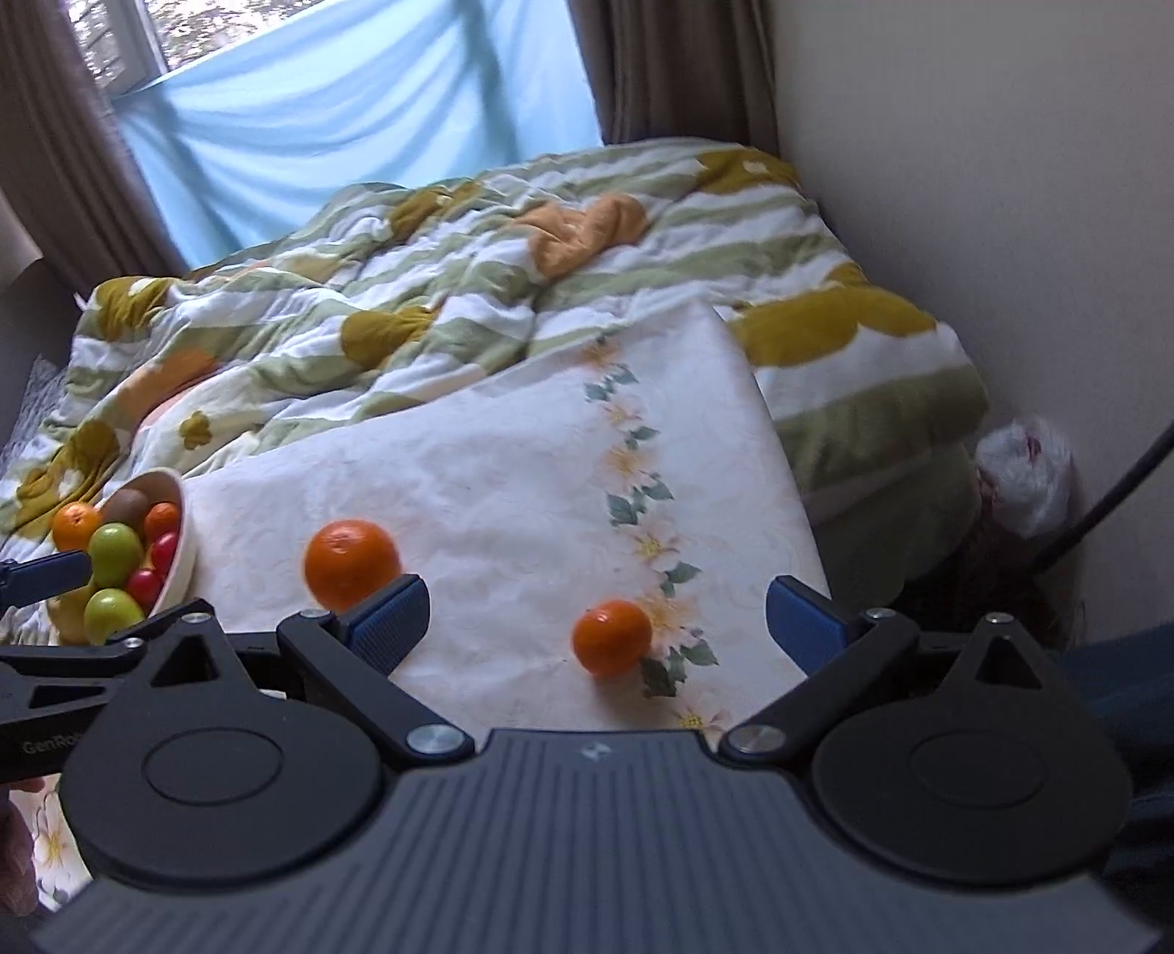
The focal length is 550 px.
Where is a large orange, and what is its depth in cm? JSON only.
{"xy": [351, 563], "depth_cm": 26.4}
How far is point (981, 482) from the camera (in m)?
0.566
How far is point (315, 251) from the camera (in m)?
0.962
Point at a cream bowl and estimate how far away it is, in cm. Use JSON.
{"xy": [182, 529], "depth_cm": 30.9}
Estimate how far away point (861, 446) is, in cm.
45.2
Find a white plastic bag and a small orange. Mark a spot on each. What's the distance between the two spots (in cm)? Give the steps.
White plastic bag: at (1028, 478), depth ≈ 51.8 cm
Small orange: at (611, 635), depth ≈ 22.7 cm
Difference across the image ≈ 53.1 cm
Depth difference = 51.8 − 22.7 = 29.1 cm
Total distance = √(difference across the image² + depth difference²) = √(53.1² + 29.1²) = 60.6 cm
